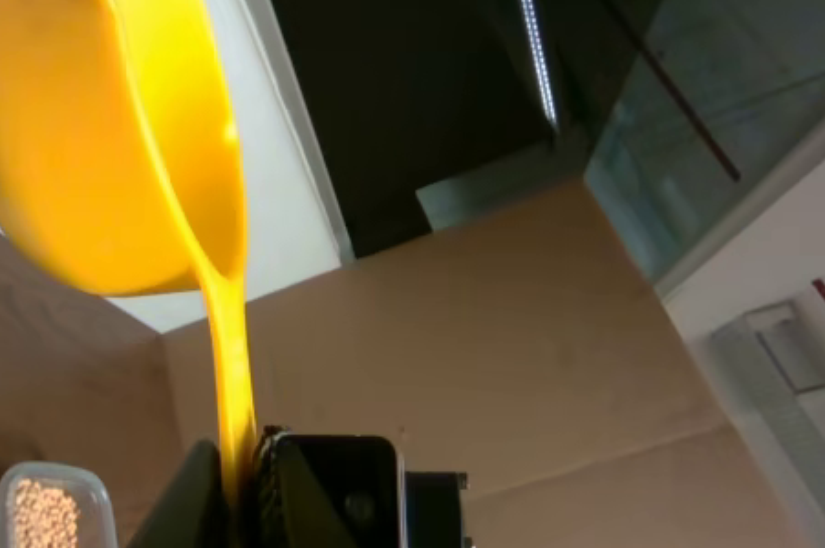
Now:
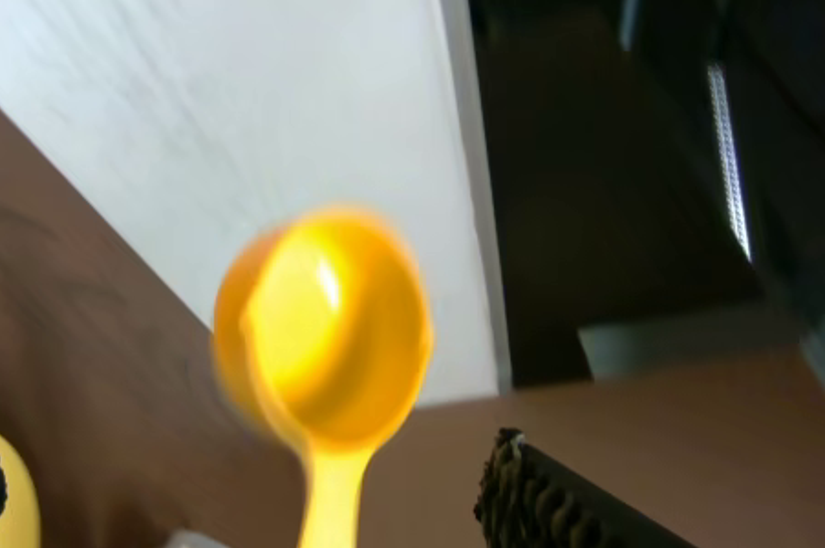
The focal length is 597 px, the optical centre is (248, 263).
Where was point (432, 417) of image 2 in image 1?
[289, 296]
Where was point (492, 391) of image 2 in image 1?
[336, 264]
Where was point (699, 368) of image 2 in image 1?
[510, 211]
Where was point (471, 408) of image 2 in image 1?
[319, 281]
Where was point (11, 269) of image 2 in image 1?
out of view
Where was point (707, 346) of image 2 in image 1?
[514, 190]
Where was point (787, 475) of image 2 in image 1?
[579, 291]
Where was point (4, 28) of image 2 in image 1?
out of view
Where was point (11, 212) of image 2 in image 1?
out of view
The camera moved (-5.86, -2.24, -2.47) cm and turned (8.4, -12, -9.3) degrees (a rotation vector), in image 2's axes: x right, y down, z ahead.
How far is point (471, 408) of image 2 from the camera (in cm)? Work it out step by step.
In image 1: (319, 281)
Lens distortion: small
Without the rotation = (319, 281) rotated by (-8.4, 12, 9.3) degrees = (441, 395)
Disparity in x = 441 - 471 = -30 px
Pixels from centre = 441 - 248 = 193 px
Depth = (focal length * move right - pixels from centre * move ahead) / disparity = (597 * (-5.86) - 193 * (-2.47)) / (-30) = (-3498.42 - (-476.71)) / (-30) = -3021.71 / (-30) = 100.7 cm
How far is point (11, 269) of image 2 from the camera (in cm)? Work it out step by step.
In image 1: out of view, so can't triangulate
Depth by eye: about 46.8 cm
